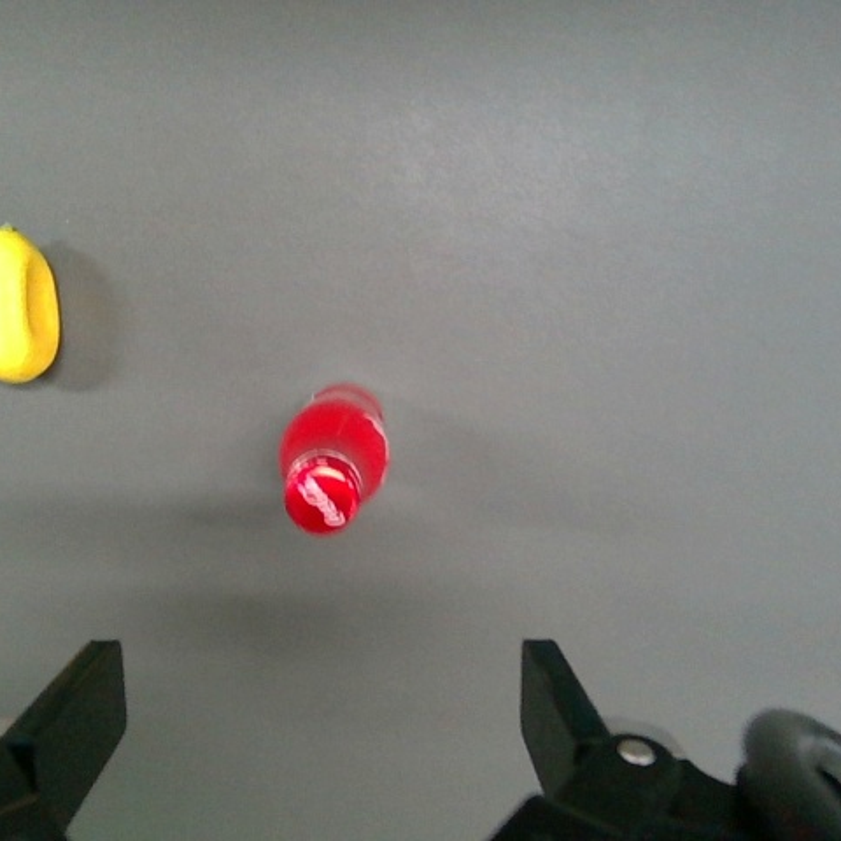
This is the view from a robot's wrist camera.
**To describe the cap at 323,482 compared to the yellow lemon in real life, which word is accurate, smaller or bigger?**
Smaller

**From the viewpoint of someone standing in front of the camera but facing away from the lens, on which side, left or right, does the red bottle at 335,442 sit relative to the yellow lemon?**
Right

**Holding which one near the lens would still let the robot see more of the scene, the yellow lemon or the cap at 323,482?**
The cap

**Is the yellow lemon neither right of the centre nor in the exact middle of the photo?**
Yes

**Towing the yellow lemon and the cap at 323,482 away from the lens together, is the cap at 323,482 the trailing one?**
Yes

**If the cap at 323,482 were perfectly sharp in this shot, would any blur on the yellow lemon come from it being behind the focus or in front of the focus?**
Behind the focus

